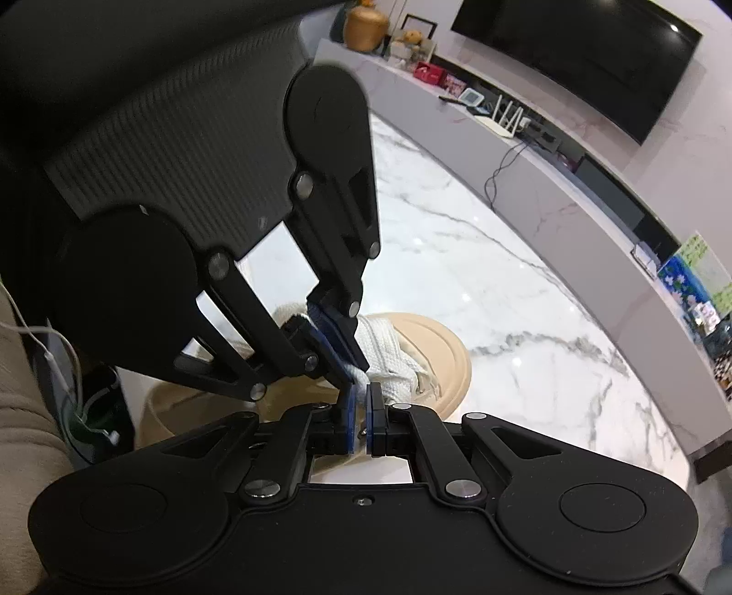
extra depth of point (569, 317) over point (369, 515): 38.2cm
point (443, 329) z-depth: 25.3cm
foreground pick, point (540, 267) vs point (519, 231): point (540, 267)
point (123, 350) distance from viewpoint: 7.4cm
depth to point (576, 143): 123.7cm
